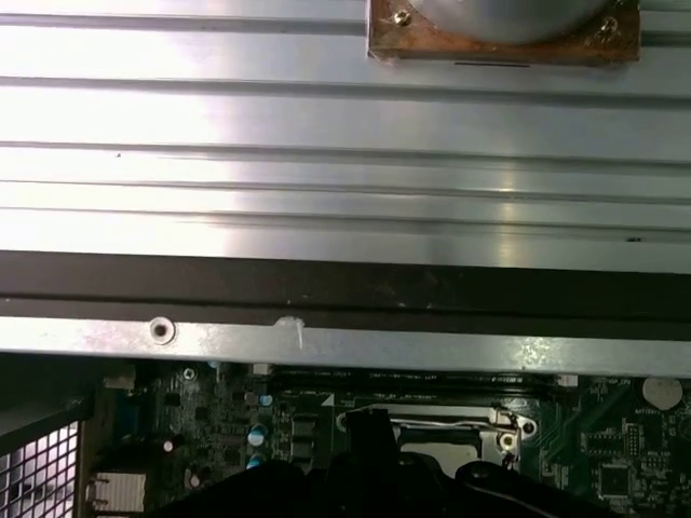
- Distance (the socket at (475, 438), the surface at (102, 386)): 183 millimeters
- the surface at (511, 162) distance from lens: 254 millimeters
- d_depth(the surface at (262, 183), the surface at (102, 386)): 54 millimeters
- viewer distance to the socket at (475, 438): 213 millimeters
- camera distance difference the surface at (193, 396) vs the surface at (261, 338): 147 millimeters
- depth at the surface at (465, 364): 75 millimeters
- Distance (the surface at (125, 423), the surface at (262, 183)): 147 millimeters
